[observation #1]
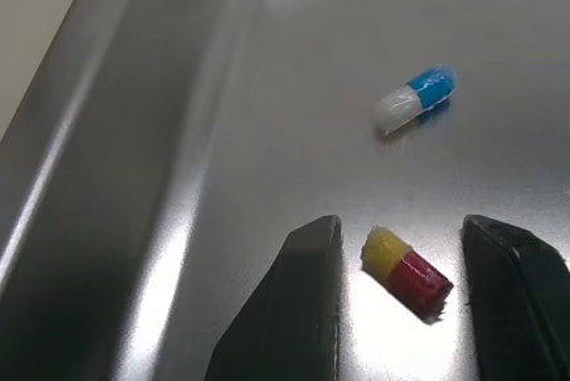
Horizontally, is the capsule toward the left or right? right
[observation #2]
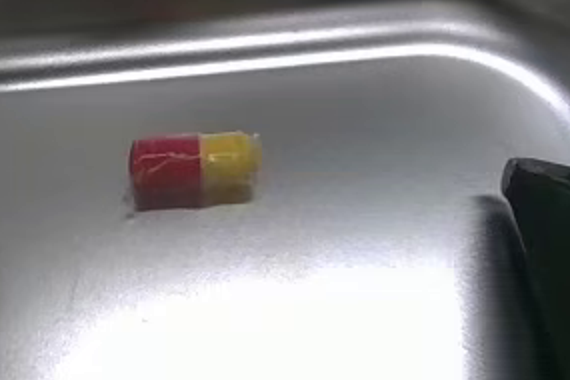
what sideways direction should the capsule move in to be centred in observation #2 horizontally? right
